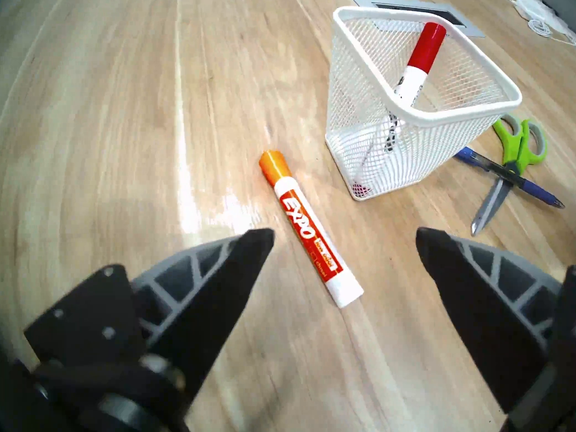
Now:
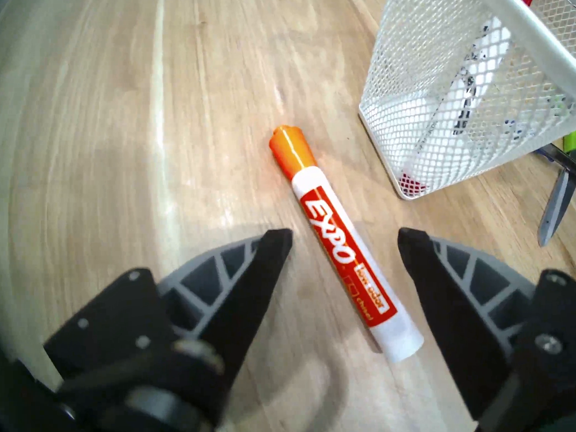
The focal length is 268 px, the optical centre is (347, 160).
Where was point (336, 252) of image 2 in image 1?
[302, 232]
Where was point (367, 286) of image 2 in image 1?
[323, 252]
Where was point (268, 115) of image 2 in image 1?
[259, 144]
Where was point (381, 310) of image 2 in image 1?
[331, 268]
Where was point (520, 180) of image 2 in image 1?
[456, 186]
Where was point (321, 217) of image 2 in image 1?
[293, 209]
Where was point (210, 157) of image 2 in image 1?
[219, 173]
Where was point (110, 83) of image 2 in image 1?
[143, 122]
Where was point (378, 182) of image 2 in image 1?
[338, 188]
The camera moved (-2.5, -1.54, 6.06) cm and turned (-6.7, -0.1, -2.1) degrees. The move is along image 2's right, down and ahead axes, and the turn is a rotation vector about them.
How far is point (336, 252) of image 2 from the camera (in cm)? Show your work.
Match in image 1: (302, 232)
Lens distortion: small
With the camera's turn undone = (302, 232) rotated by (6.7, 0.1, 2.1) degrees = (302, 198)
Parallax in y = 198 − 252 = -54 px
Pixels from centre = 198 − 160 = 38 px
Depth = (focal length × move down − pixels from centre × move ahead) ÷ parallax = (268 × (-1.54) − 38 × 6.06) ÷ (-54) = (-412.72 − 230.28) ÷ (-54) = -643 ÷ (-54) = 11.9 cm
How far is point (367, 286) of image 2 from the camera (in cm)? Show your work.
Match in image 1: (323, 252)
Lens distortion: small
With the camera's turn undone = (323, 252) rotated by (6.7, 0.1, 2.1) degrees = (322, 217)
Parallax in y = 217 − 286 = -69 px
Pixels from centre = 217 − 160 = 57 px
Depth = (focal length × move down − pixels from centre × move ahead) ÷ parallax = (268 × (-1.54) − 57 × 6.06) ÷ (-69) = (-412.72 − 345.42) ÷ (-69) = -758.14 ÷ (-69) = 11.0 cm
